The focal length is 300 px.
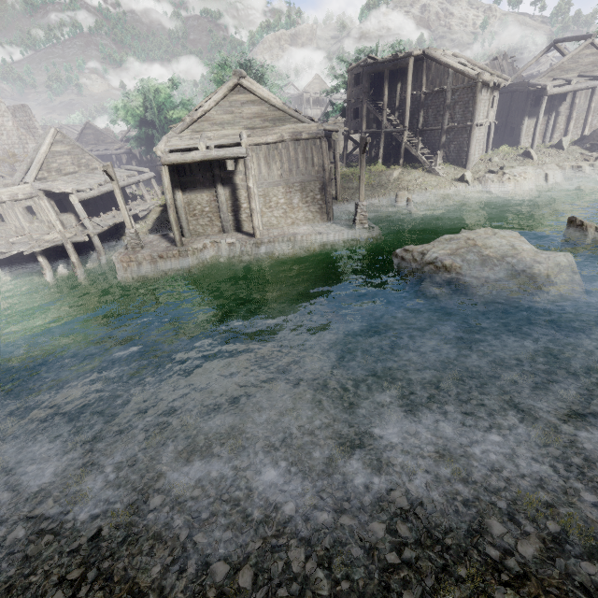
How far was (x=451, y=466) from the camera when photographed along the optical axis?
218 inches

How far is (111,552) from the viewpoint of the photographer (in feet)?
15.8

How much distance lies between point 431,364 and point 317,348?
3.49 m

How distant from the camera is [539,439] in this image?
19.3 ft

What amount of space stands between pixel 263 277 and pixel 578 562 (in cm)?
1414

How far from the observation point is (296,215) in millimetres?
20359

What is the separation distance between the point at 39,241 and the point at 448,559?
24082 millimetres

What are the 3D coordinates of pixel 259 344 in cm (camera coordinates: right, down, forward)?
(-142, 162, 1067)

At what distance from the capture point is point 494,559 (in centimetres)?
408

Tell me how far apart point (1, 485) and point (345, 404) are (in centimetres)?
785

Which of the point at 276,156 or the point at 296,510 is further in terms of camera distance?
the point at 276,156

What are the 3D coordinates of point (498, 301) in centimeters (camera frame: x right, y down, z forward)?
(743, 9, 1114)

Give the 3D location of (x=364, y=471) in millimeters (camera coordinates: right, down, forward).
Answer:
(1252, 3277, 5684)

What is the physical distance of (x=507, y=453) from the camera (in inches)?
223

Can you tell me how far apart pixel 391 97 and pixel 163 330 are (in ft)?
101

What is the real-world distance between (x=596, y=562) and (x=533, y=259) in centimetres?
1068

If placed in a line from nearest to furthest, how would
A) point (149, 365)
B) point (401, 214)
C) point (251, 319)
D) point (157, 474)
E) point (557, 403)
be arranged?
point (157, 474)
point (557, 403)
point (149, 365)
point (251, 319)
point (401, 214)

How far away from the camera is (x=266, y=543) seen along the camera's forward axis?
468 centimetres

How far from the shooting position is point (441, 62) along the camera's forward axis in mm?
25203

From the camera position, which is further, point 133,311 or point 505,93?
point 505,93

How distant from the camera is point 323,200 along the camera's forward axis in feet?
66.2

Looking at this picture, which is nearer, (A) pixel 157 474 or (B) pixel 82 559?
(B) pixel 82 559

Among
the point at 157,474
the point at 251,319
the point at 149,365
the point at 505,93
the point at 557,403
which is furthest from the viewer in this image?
the point at 505,93
